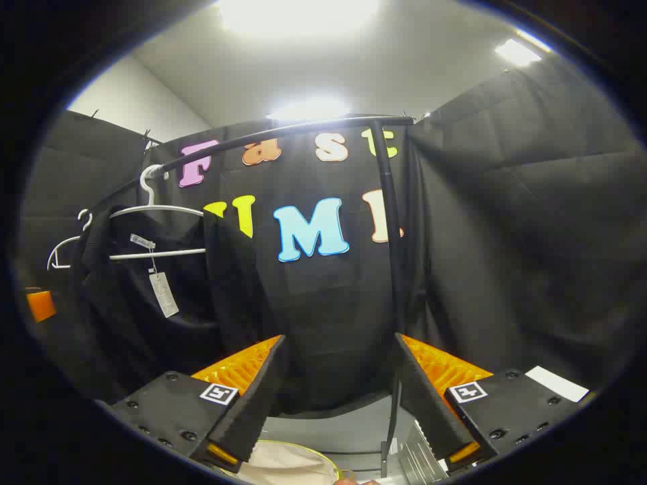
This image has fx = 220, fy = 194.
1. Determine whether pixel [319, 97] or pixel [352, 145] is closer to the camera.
pixel [352, 145]
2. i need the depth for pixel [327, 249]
100.2 cm
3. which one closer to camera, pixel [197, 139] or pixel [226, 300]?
pixel [226, 300]
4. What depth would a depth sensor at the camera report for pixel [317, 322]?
92.9 cm
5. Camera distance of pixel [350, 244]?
100.2 cm
